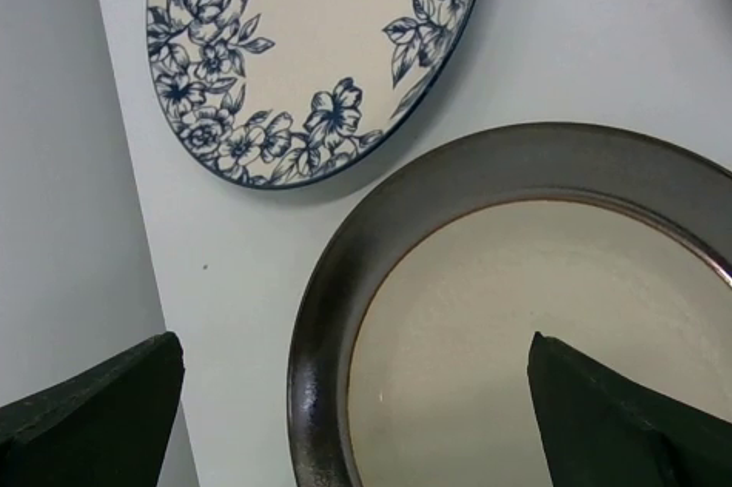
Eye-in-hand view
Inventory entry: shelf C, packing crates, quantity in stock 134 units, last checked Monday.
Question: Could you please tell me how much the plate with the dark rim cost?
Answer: Sorry, the photo can't show that.

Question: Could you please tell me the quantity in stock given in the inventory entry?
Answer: 134 units

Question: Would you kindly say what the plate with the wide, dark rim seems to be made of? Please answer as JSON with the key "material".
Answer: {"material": "glazed ceramic"}

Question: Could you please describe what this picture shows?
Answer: Two plates, one with blue flowers around its edge and one beige with a wide dark rim, lie on a white surface, with two dark gripper fingers in the foreground.

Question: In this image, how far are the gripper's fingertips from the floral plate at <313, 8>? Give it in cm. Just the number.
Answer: 21.4

